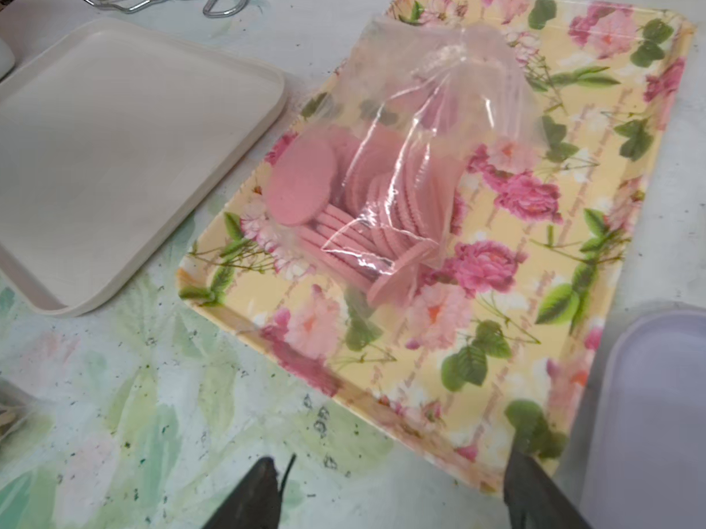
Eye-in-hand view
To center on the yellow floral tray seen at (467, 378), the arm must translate right.
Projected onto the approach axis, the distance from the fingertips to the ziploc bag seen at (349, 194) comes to 11.5 centimeters.
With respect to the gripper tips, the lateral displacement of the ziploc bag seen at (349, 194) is 2.3 centimeters left.
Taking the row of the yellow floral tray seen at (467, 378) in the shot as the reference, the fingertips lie below it.
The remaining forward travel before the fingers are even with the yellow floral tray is 7.2 centimeters.
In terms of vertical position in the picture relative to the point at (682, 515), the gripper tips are further up.
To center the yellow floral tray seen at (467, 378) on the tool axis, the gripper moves 3.2 centimeters right and 3.9 centimeters down.
